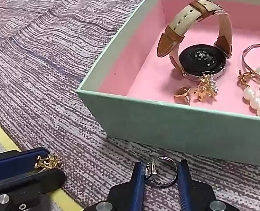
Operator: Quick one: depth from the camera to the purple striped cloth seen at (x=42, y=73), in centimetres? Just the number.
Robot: 21.3
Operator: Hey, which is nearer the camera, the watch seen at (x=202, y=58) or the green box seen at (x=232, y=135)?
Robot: green box
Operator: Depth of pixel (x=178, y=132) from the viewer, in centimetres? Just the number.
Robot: 10.8
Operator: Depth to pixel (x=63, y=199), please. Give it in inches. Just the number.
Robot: 5.0
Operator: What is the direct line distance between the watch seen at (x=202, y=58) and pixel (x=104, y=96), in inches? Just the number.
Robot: 3.7
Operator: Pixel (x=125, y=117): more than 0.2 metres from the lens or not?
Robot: no
